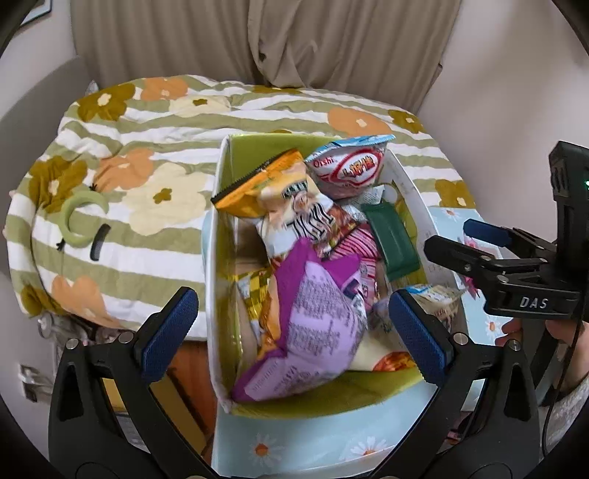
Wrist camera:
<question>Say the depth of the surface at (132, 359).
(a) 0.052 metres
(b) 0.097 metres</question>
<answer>a</answer>
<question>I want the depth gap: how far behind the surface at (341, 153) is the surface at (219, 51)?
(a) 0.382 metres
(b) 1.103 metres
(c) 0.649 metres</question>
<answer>c</answer>
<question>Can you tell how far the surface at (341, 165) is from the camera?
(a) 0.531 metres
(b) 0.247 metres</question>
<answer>b</answer>
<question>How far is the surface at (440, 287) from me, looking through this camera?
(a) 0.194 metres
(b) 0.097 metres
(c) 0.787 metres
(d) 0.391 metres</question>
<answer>a</answer>
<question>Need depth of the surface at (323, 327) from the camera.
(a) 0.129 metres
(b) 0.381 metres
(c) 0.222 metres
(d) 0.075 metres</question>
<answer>a</answer>
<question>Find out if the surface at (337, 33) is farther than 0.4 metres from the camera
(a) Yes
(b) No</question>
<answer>a</answer>
